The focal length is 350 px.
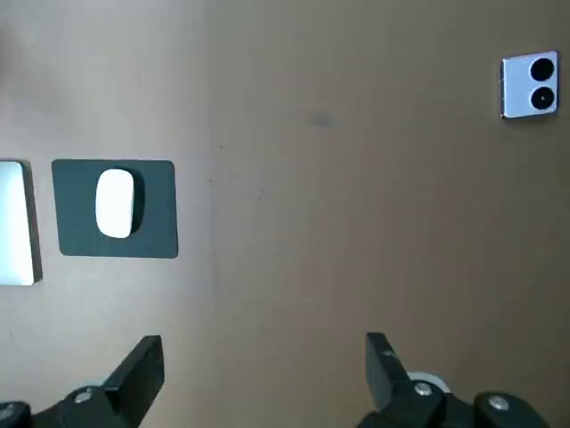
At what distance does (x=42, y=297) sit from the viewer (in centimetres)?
60.7

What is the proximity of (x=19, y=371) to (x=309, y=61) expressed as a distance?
2.459ft

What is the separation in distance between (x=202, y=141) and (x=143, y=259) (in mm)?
224

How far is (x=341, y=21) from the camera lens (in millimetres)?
514

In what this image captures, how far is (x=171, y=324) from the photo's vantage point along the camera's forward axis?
1.971 feet

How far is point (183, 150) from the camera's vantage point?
55.5 centimetres

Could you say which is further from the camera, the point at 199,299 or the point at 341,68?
the point at 199,299

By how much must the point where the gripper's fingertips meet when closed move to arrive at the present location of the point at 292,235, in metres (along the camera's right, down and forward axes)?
(0.019, -0.021, 0.410)

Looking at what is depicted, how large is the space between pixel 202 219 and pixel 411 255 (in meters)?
0.35

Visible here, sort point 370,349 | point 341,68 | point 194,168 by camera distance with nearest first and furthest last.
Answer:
point 370,349 → point 341,68 → point 194,168

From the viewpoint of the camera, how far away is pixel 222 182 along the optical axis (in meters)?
0.56

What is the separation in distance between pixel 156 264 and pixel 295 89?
0.37 meters

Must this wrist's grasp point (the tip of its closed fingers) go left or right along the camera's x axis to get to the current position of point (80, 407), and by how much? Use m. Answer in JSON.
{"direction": "left", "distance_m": 0.046}

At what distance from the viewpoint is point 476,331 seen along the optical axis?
57.4 centimetres

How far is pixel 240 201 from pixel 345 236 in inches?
7.10

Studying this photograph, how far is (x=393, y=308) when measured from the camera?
0.57 meters

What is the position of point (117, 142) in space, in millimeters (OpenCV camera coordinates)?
(-275, -119, 559)

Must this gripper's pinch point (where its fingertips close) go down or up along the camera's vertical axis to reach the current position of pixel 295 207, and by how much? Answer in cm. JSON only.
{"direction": "up", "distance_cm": 6.8}

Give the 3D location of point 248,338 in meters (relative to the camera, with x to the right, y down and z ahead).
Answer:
(-0.065, 0.213, 0.597)

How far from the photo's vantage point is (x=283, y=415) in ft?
2.02

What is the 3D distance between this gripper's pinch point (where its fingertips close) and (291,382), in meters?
0.51

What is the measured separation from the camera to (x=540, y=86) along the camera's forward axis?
0.50 m

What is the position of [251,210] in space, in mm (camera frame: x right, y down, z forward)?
(-56, -8, 564)

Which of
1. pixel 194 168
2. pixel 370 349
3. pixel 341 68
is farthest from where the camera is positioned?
pixel 194 168

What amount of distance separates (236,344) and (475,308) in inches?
16.05
